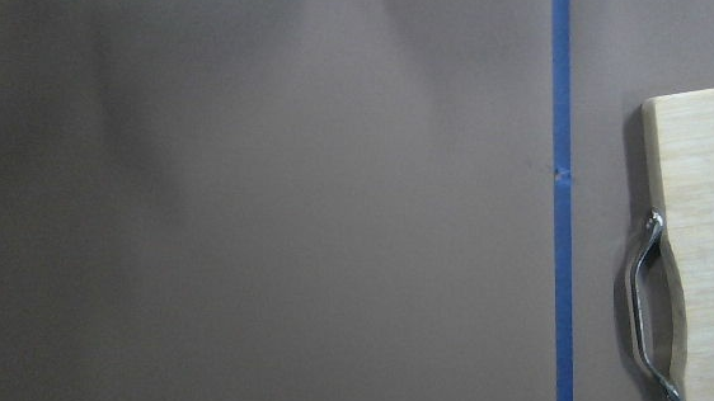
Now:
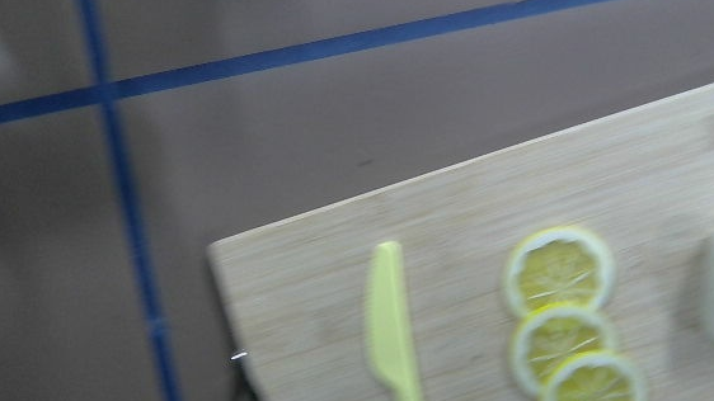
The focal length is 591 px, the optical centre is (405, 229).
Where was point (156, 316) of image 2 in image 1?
[567, 167]
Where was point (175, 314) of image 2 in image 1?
[586, 167]
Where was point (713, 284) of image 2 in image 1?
out of view
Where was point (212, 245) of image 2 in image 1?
[654, 99]
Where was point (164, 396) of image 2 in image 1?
[558, 249]
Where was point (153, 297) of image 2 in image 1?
[567, 147]
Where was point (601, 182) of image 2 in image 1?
out of view
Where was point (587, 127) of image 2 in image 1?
out of view
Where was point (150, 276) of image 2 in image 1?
[569, 125]
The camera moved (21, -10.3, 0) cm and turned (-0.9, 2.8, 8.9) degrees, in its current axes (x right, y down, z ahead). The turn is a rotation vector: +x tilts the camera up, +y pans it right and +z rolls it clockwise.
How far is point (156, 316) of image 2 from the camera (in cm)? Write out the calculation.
Match in image 1: (567, 167)
Lens distortion: small
Corrected for the turn = (567, 167) rotated by (0.9, -2.8, -8.9) degrees = (525, 137)
Parallax in x = 525 - 156 = 369 px
Pixels from centre = 525 - 405 = 120 px
Depth = (focal length × move right - pixels from centre × move ahead) / parallax = (591 × 21 - 120 × 0) / 369 = (12411 - 0) / 369 = 12411 / 369 = 33.6 cm
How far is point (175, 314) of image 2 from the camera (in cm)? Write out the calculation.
Match in image 1: (586, 167)
Lens distortion: small
Corrected for the turn = (586, 167) rotated by (0.9, -2.8, -8.9) degrees = (543, 134)
Parallax in x = 543 - 175 = 368 px
Pixels from centre = 543 - 405 = 138 px
Depth = (focal length × move right - pixels from centre × move ahead) / parallax = (591 × 21 - 138 × 0) / 368 = (12411 - 0) / 368 = 12411 / 368 = 33.7 cm
